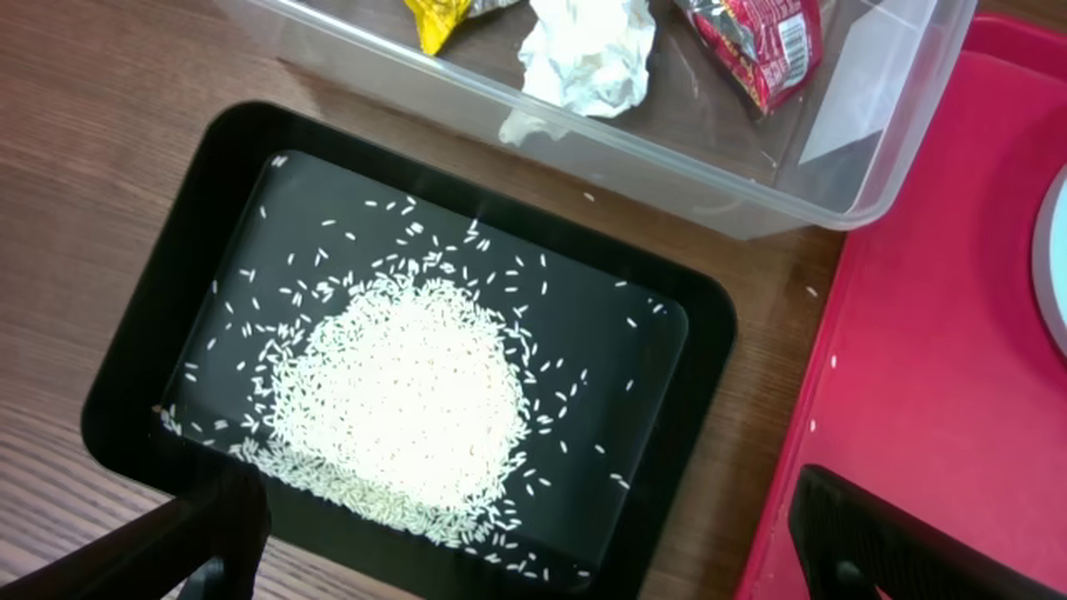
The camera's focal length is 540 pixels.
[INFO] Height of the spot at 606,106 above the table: 0.021 metres
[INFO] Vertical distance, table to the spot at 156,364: 0.015 metres
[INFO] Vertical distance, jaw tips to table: 0.194 metres
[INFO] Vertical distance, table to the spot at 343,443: 0.000 metres
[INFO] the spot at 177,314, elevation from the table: 0.016 metres
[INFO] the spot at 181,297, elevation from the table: 0.018 metres
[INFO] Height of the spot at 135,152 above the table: 0.000 metres
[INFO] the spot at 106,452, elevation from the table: 0.030 metres
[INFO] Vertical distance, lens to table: 0.291 metres
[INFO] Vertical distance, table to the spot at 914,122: 0.099 metres
